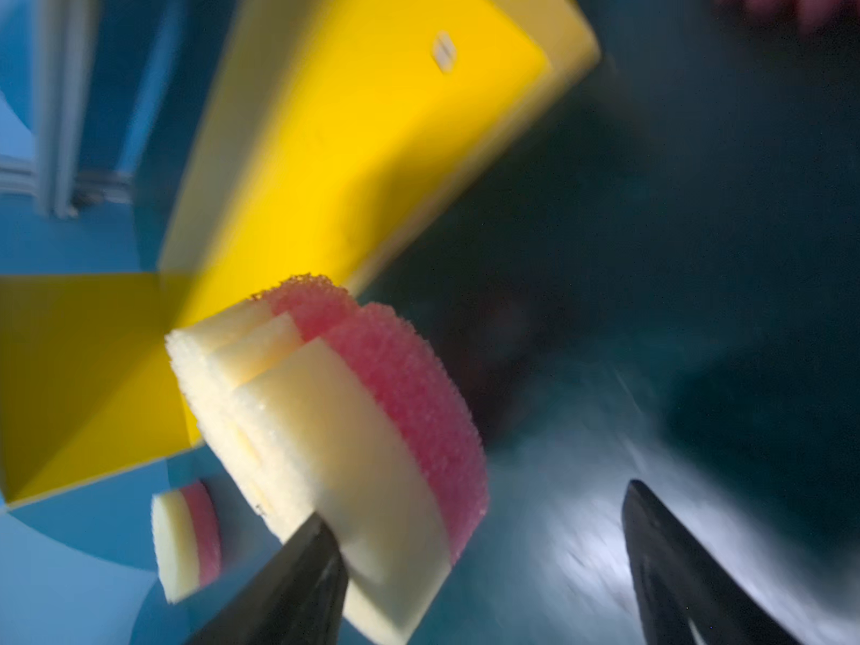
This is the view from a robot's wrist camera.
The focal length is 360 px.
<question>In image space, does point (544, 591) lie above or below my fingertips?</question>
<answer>Below.</answer>
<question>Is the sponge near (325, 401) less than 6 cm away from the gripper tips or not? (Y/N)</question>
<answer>Y.</answer>
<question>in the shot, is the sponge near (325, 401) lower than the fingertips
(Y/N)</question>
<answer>N.</answer>
